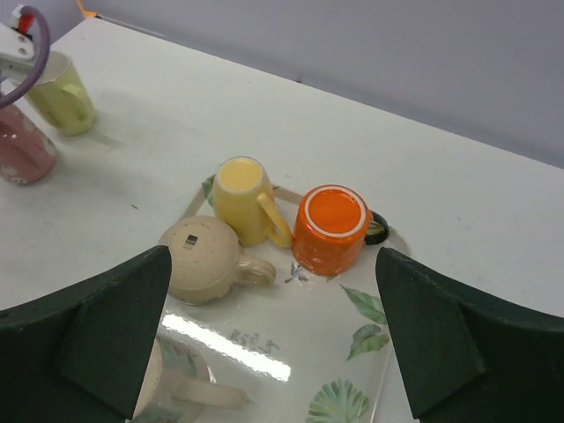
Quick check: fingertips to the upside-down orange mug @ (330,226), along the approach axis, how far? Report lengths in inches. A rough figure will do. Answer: Around 6 in.
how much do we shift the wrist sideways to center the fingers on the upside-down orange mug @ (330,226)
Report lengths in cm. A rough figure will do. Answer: Right by 6 cm.
